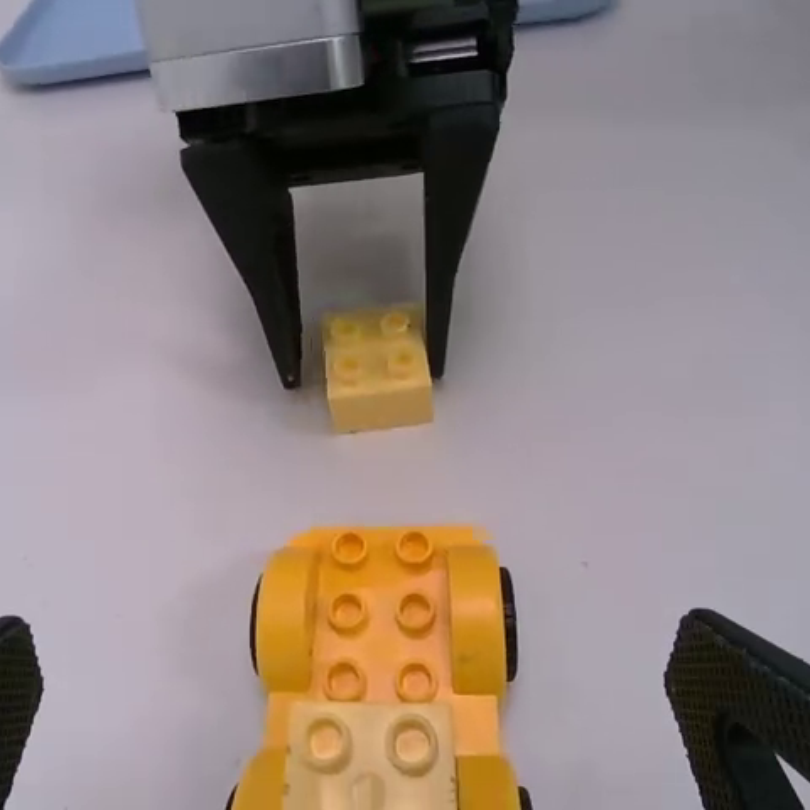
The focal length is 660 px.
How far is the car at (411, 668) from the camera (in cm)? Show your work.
True size: about 5.7 cm
Edges: (255, 668), (512, 668)
Apparent size = 512 - 255 = 257 px
Distance from the camera = focal length * true size / apparent size = 660 * 5.7 / 257 = 14.6 cm
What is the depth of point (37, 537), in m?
0.205
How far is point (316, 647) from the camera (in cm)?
15.3
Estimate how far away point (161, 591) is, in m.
0.189
